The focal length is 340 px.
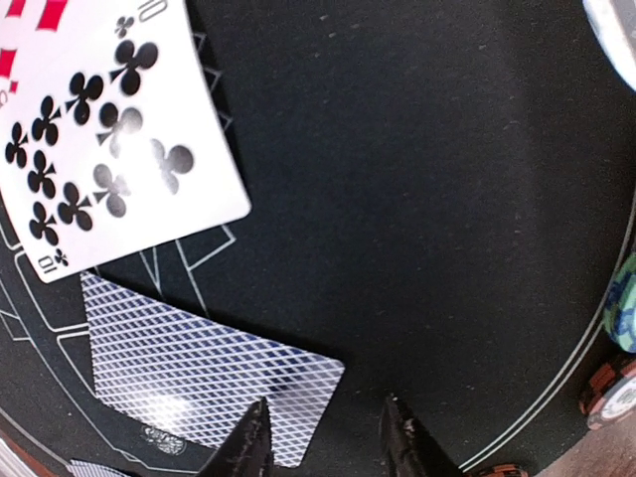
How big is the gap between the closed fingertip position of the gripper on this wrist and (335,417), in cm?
0.9

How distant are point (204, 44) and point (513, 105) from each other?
72 mm

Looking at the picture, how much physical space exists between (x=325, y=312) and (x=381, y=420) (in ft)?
0.153

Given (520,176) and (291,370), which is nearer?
(520,176)

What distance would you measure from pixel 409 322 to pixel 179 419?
91 mm

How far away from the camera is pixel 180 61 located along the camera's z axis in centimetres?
6.4

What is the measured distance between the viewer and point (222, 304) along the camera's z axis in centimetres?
8.7

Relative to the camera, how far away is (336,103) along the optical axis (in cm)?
6.8

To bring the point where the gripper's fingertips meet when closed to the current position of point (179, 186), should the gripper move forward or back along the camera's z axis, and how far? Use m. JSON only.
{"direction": "back", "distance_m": 0.018}

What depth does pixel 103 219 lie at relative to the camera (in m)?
0.079

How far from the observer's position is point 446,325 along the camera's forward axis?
85 mm

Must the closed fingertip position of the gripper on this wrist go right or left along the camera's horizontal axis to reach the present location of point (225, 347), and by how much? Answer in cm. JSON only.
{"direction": "left", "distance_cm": 3.0}

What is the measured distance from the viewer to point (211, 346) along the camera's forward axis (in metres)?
0.091

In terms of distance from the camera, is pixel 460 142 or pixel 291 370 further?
pixel 291 370

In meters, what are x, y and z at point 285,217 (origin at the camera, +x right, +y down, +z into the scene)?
(-0.009, -0.004, 0.078)

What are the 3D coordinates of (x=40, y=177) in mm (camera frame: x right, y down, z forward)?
(-84, -17, 75)

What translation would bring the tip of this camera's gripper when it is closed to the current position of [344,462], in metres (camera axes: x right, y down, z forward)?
(0.007, 0.032, 0.016)

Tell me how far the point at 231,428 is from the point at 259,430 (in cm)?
3.2

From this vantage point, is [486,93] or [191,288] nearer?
[486,93]

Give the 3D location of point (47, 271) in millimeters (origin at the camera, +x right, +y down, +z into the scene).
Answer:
(-94, 12, 87)

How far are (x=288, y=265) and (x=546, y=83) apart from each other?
77 millimetres

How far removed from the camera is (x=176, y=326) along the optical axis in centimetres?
9.0

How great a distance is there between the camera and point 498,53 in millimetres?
61

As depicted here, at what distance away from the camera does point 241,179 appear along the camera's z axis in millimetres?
75

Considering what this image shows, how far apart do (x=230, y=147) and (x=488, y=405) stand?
0.112m
